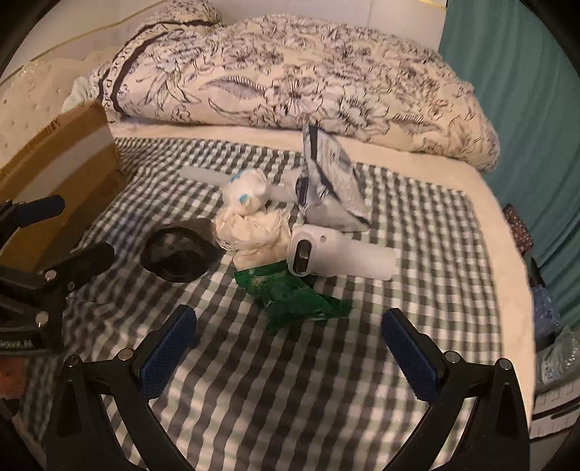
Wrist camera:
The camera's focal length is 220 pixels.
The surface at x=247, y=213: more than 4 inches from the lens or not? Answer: yes
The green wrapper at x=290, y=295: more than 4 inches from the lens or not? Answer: yes
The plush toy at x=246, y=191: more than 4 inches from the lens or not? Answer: yes
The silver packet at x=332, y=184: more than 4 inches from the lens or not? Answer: yes
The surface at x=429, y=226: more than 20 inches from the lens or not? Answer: no
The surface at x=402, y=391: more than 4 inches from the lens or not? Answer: yes
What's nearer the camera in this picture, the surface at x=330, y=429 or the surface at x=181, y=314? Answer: the surface at x=181, y=314
